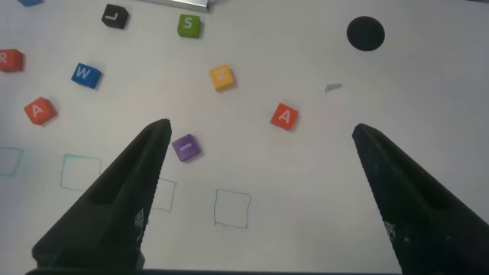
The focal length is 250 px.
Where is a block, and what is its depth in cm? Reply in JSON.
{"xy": [284, 116], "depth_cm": 35.5}
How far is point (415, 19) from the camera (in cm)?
39.0
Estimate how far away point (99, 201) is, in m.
0.078
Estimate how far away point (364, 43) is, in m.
0.384
